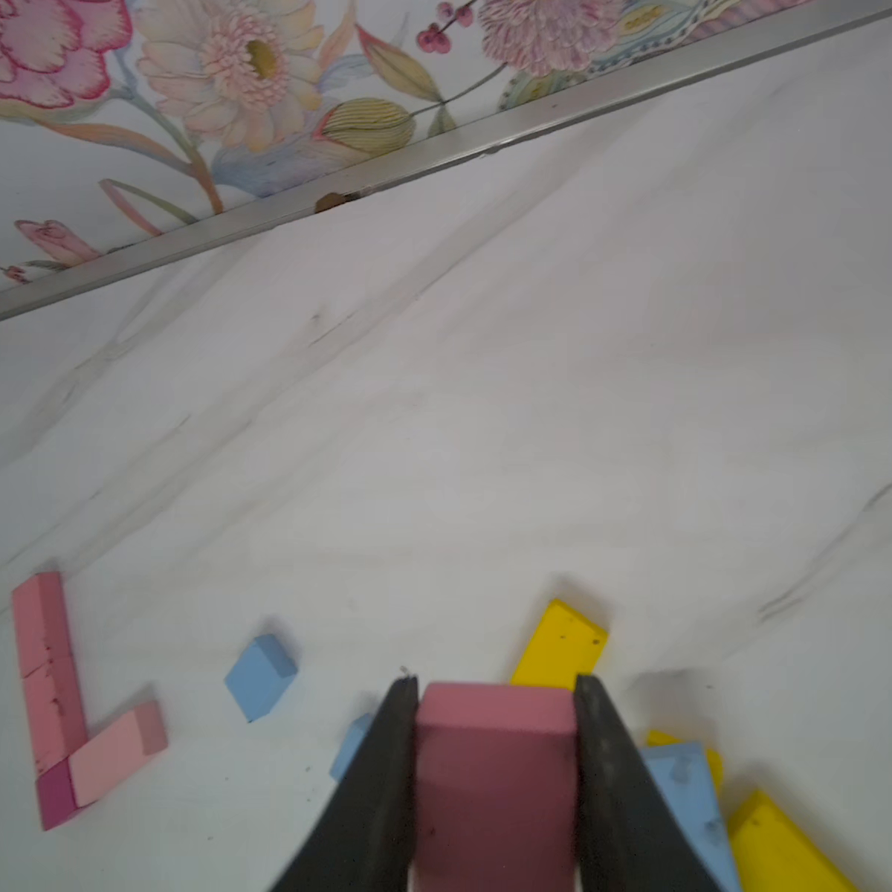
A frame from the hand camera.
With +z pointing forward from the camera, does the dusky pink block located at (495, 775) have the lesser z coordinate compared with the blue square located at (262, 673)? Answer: yes
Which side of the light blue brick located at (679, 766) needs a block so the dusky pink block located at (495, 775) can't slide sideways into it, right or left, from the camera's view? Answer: left
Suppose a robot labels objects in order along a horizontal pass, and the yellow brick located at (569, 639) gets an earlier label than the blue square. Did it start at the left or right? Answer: right
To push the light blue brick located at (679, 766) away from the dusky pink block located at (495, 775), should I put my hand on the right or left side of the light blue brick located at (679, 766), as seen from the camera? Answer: left
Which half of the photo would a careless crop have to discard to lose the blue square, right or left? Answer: left
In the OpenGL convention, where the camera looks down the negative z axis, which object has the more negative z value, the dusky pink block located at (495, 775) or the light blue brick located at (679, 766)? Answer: the light blue brick
